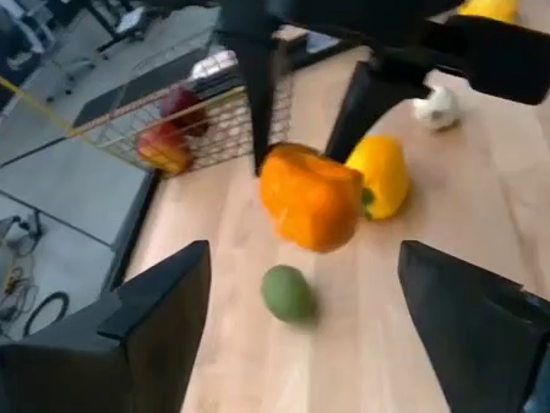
1. If only the left half of the picture were kept, would the yellow pepper seen at [384, 174] be cropped out?
yes
2. To stack the yellow pepper seen at [384, 174] on top of the small round green fruit seen at [288, 293], which way across the picture must the yellow pepper seen at [384, 174] be moved, left or right?
left
3. Which direction should the orange pepper seen at [306, 199] be pushed, toward the camera or away from the camera, so it ends up the same distance from the lens as the yellow pepper seen at [384, 174]?
away from the camera
4. If you read the image row by row starting at the bottom edge, which of the small round green fruit seen at [288, 293] or the yellow pepper seen at [384, 174] comes up first?
the small round green fruit
